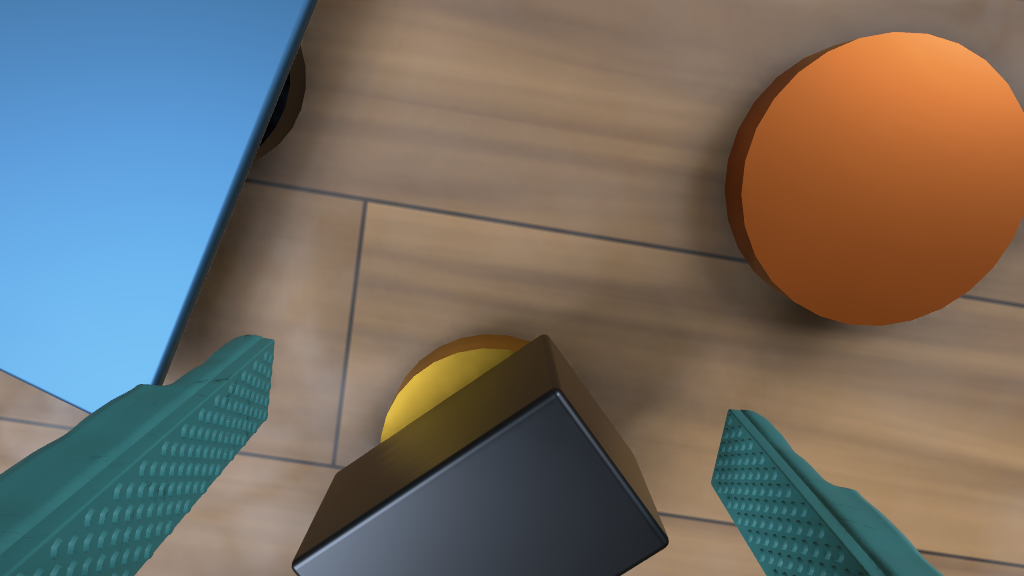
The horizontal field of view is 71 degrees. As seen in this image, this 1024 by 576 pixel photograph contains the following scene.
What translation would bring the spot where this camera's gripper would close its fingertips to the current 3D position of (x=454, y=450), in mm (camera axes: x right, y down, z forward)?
(-10, 3, -33)

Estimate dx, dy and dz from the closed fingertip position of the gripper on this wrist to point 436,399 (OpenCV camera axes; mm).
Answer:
(-19, -2, 13)

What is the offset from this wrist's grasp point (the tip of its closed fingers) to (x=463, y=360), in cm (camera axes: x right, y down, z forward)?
(-1.1, -1.4, 1.1)

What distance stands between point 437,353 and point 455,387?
0.044 ft

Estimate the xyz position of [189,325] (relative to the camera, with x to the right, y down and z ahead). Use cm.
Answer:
(-10.3, 1.2, 22.9)

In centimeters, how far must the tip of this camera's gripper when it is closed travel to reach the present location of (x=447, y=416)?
1.5

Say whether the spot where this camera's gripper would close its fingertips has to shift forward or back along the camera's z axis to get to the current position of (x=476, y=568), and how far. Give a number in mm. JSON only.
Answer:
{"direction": "back", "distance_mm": 30}

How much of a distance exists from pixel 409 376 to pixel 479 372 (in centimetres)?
2.4

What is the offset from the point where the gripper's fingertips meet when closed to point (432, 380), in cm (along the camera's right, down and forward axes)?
(-2.0, -0.8, 1.2)

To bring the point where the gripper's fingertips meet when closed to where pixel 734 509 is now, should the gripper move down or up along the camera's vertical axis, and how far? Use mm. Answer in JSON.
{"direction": "down", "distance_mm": 23}

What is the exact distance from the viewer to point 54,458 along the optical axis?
11.9 centimetres

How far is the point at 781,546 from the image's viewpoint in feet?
0.52

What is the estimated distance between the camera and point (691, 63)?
0.21 m

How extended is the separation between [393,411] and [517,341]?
0.04 m

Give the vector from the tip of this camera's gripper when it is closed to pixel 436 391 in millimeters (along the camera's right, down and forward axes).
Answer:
(-19, -4, 13)

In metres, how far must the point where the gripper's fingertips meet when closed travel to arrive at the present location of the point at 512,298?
0.04

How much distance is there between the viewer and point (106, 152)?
0.20 meters

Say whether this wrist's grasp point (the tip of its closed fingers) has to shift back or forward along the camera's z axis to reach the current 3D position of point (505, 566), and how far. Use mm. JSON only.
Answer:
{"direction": "back", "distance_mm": 30}

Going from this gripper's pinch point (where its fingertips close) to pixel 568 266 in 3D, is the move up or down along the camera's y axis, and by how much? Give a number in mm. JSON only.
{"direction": "up", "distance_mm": 43}

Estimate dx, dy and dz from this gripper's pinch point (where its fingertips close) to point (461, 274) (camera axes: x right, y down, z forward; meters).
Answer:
(-0.012, -0.040, 0.022)
